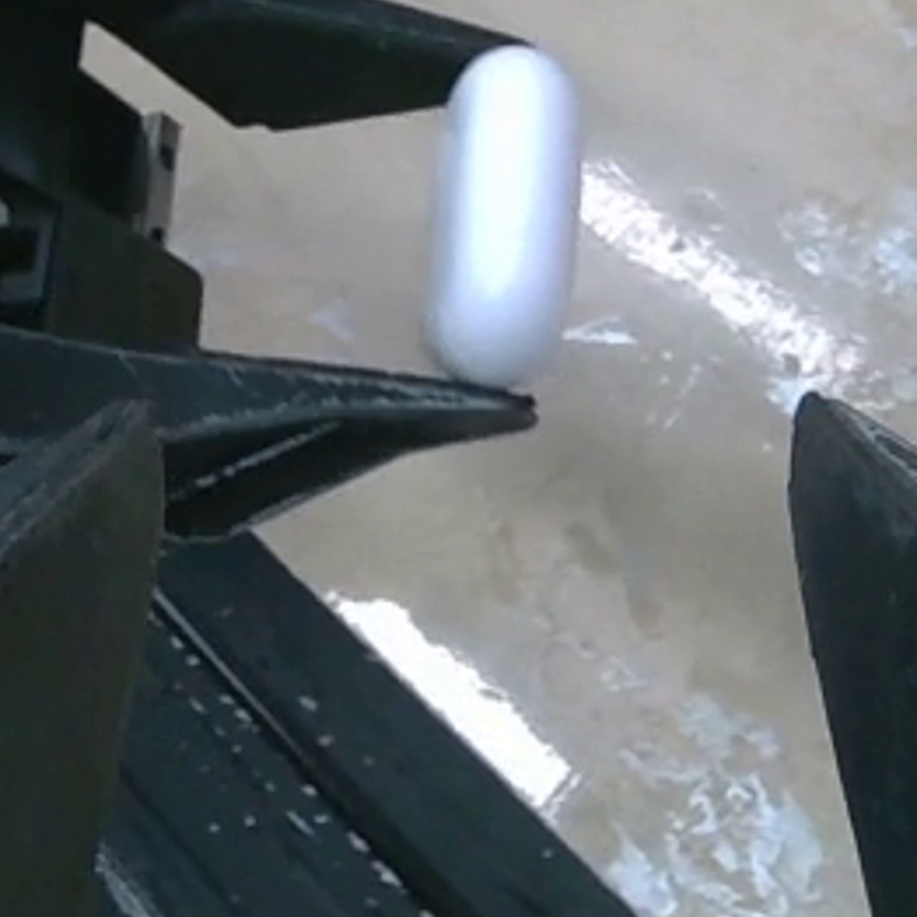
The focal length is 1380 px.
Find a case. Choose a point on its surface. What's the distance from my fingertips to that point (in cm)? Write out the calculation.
Where the fingertips would meet: at (469, 428), depth ≈ 14.9 cm
Case: at (502, 215), depth ≈ 24.8 cm
Ahead = object depth − fingertip depth = 24.8 − 14.9 = 9.9 cm
Right of the fingertips ≈ 0.5 cm
Down from the fingertips ≈ -2.6 cm
Distance = √(ahead² + right² + down²) = √(9.9² + 0.5² + (-2.6)²) = 10.2 cm
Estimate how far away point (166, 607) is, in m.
0.447
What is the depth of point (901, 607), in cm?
10.7
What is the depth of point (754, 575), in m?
0.388
